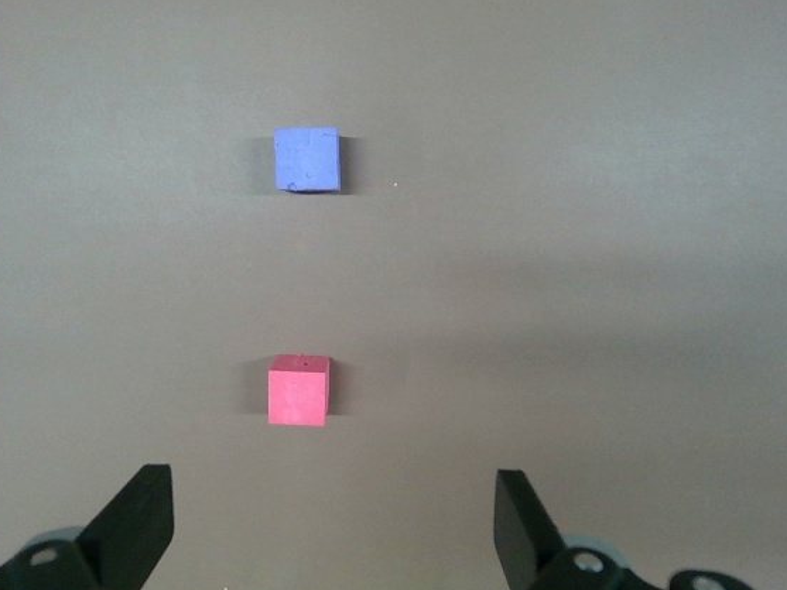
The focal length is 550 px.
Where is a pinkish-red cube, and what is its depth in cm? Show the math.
Pixel: (298, 390)
Opposite edges: (297, 424), (300, 354)
Span in the image = sqrt((300 - 297)**2 + (424 - 354)**2) = 70 px
True span ~ 7.8 cm
Depth = focal length * true span / span in the image = 550 * 7.8 / 70 = 61.3 cm
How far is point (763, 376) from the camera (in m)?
0.632
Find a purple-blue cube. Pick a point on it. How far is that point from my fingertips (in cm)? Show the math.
Where the fingertips would meet: at (334, 500), depth ~ 16.4 cm
Purple-blue cube: at (305, 160), depth ~ 53.4 cm
Forward = object depth - fingertip depth = 53.4 - 16.4 = 37.0 cm
Right of the fingertips ~ -5.1 cm
Down from the fingertips ~ -19.3 cm
Straight-line distance = sqrt(forward**2 + right**2 + down**2) = sqrt(37.0**2 + (-5.1)**2 + (-19.3)**2) = 42.0 cm
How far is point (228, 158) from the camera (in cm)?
58.9
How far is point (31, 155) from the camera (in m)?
0.587
